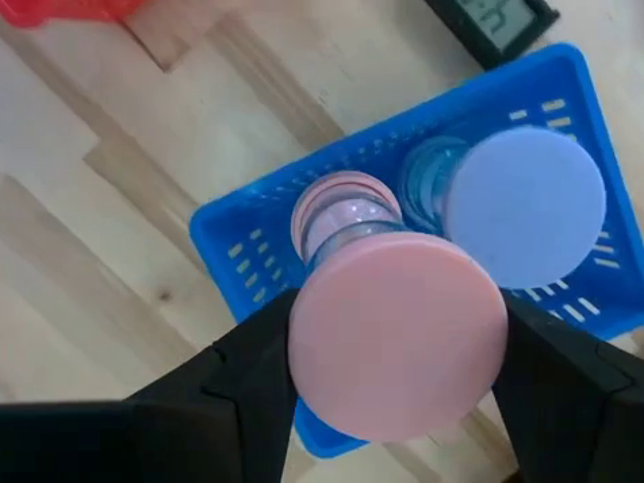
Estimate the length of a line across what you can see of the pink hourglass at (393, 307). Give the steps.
Real size ≈ 4.2 cm
Endpoints: (292, 307), (505, 307)
Size in the image = 505 - 292 = 213 px
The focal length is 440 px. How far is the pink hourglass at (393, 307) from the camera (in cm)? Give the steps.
Distance = focal length * real size / size in the image = 440 * 4.2 / 213 = 8.7 cm
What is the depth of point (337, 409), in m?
0.09
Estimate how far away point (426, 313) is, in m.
0.09
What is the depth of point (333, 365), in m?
0.09
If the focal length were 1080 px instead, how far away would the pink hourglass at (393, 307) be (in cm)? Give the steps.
Distance = focal length * real size / size in the image = 1080 * 4.2 / 213 = 21.3 cm
